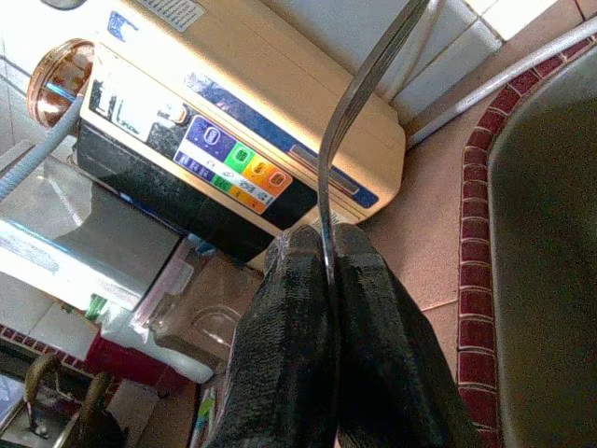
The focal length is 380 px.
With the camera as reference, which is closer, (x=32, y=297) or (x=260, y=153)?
(x=260, y=153)

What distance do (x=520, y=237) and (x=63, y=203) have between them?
443 mm

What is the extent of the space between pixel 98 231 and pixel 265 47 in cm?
27.0

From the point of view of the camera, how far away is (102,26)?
275 millimetres

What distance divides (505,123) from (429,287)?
0.505ft

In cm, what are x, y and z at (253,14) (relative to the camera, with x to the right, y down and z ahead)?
(-3.7, -18.0, 32.9)

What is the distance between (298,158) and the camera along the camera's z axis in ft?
1.032

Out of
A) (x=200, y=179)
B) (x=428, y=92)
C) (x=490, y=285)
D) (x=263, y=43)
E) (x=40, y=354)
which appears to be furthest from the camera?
(x=40, y=354)

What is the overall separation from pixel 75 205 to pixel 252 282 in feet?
0.708

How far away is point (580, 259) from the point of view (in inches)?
11.46

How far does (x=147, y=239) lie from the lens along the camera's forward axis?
0.438 meters

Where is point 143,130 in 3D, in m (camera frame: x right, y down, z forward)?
(-0.138, -0.080, 0.339)

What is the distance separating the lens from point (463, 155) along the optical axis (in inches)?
12.16

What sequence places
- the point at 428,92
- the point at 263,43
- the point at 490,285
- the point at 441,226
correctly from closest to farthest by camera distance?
the point at 490,285 → the point at 441,226 → the point at 263,43 → the point at 428,92

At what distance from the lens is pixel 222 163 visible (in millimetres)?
341

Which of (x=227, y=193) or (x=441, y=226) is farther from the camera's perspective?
(x=227, y=193)

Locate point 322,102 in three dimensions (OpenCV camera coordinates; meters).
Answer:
(0.022, -0.099, 0.320)

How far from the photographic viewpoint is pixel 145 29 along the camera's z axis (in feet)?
0.880

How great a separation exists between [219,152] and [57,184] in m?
0.220

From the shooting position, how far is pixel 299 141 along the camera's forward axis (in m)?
0.303

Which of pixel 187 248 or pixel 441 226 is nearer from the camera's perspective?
pixel 441 226

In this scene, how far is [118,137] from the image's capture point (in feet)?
1.168

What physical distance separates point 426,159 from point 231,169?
184mm
